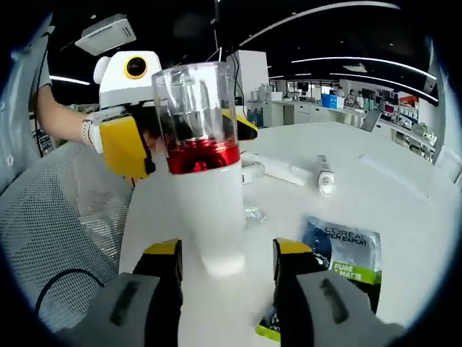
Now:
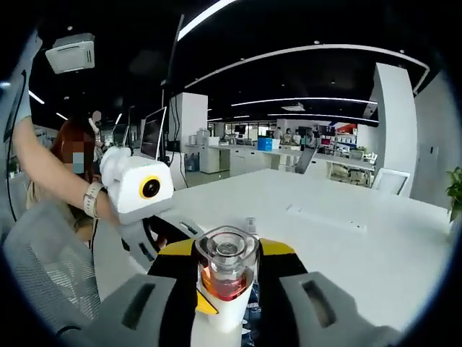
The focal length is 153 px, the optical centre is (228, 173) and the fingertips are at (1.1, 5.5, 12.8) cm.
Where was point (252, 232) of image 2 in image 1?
[326, 169]
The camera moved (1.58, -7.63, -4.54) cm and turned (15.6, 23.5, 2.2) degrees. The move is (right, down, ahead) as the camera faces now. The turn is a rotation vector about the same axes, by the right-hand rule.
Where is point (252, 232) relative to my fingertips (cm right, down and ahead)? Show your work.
In image 1: (326, 169)
Lens distortion: too large to triangulate
Estimated depth ≈ 32.6 cm
Right of the camera ≈ 5.4 cm
Down from the camera ≈ 13.4 cm
From the fingertips = (right, down, depth) - fingertips = (5.4, 13.4, 32.6) - (1.1, 5.5, 12.8) = (4.3, 7.9, 19.8) cm
Is that point where the fingertips would close? no
